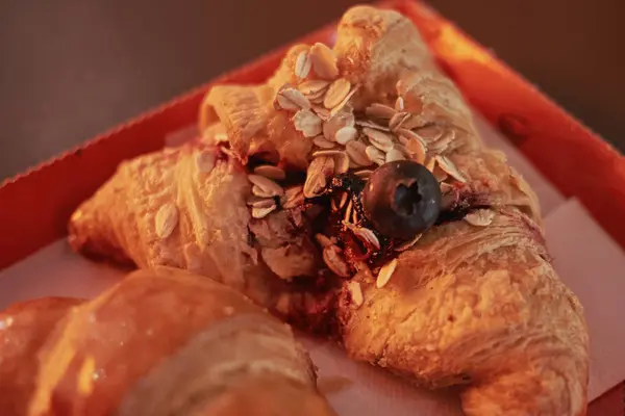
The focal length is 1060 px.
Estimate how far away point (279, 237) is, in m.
0.245
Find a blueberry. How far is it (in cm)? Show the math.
Position in the image: (401, 199)
Opposite edges: (365, 214), (438, 184)
Size in pixels = sqrt((438 - 365)^2 + (214 - 184)^2) = 79 px
Actual size: about 1.6 cm
Distance from the camera = focal length * actual size / size in pixels = 1060 * 1.6 / 79 = 21.5 cm
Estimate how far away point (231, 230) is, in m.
0.244
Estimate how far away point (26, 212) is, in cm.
28.1
